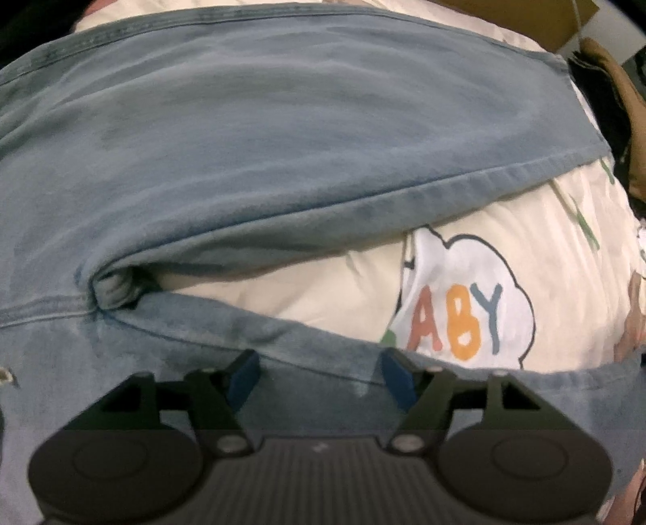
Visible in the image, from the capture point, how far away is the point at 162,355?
0.12 meters

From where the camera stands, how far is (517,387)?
0.08 metres

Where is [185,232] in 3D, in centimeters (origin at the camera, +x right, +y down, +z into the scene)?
(-5.8, -2.5, 12.0)

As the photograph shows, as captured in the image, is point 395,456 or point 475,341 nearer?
point 395,456

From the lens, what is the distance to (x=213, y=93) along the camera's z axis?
154 millimetres

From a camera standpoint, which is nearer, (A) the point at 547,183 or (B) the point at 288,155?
(B) the point at 288,155

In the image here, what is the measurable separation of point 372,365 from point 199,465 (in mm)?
111

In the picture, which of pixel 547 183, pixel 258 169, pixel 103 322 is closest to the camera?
pixel 103 322

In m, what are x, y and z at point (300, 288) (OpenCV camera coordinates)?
(-0.010, -0.001, 0.159)

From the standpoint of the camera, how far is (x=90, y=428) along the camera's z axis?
5.4 cm

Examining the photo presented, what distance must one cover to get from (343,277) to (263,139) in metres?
0.09

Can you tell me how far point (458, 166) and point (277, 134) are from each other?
4.70 inches

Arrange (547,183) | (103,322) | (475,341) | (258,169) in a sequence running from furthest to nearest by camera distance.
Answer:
(547,183), (475,341), (258,169), (103,322)

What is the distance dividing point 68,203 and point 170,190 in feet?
0.21

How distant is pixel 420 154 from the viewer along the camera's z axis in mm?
168

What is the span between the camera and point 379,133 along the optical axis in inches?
6.74

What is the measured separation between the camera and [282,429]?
0.14m

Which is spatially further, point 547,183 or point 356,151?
point 547,183

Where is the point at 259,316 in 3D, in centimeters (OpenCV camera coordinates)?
(-2.9, 1.3, 14.3)

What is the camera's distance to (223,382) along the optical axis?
0.10 m

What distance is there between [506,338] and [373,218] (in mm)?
136

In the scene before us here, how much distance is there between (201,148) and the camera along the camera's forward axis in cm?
14.5

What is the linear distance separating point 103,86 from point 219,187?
0.14 meters
